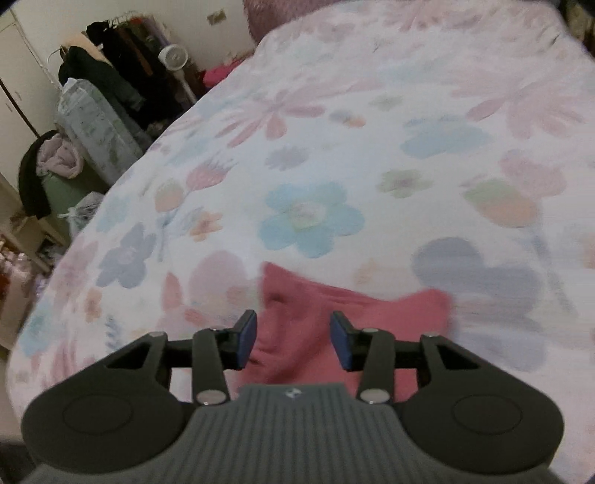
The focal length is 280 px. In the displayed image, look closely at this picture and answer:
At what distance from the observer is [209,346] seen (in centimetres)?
8.0

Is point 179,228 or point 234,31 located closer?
point 179,228

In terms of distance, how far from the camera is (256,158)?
0.532m

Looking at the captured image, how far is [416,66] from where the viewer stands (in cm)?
58.3

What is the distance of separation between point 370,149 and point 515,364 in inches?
14.81

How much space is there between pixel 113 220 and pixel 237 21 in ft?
6.878

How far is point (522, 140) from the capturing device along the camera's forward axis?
0.320 metres

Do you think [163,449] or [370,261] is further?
[370,261]

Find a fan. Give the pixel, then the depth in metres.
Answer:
[172, 56], 1.691 metres

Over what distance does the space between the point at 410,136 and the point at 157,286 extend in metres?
0.488

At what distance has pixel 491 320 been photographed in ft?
0.710

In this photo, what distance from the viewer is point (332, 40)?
3.117 feet

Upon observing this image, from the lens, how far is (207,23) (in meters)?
1.717

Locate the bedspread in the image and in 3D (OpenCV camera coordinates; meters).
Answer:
[334,149], at (0.069, -0.175, 0.461)

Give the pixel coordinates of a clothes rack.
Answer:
[123, 48]

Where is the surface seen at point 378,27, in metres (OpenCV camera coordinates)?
(0.367, -0.966, 0.887)

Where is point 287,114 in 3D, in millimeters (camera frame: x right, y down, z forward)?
(-17, -322, 611)

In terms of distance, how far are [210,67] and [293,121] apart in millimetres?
2177

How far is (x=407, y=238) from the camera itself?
0.308 metres

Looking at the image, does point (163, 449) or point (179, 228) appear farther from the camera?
point (179, 228)
